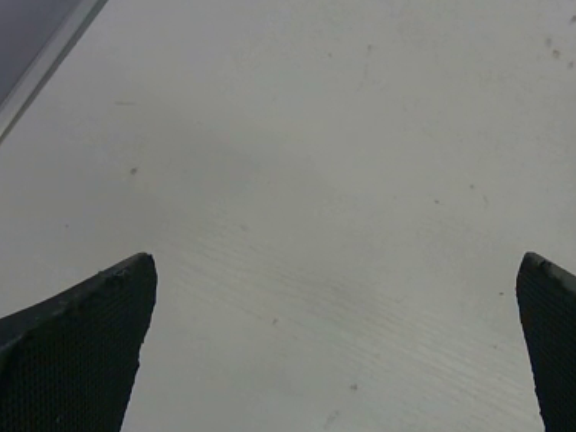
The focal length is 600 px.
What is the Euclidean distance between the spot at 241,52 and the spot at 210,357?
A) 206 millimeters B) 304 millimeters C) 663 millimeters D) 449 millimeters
A) 206 millimeters
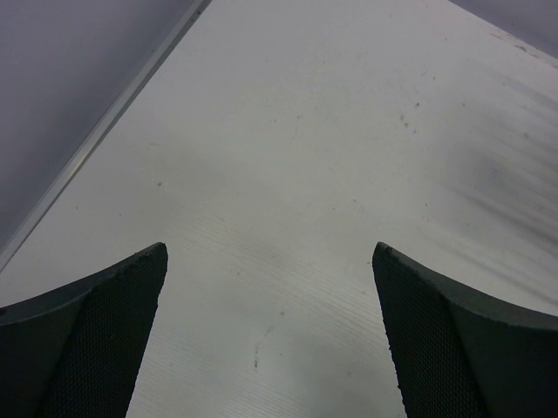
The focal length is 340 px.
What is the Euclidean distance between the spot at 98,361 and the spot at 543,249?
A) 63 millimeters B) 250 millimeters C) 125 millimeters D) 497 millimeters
D) 497 millimeters
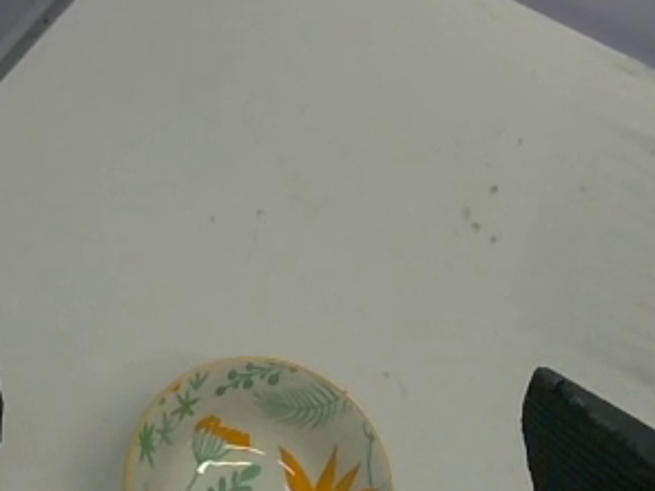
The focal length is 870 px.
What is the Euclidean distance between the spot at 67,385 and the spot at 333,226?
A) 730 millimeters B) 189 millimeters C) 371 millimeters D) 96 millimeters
B) 189 millimeters
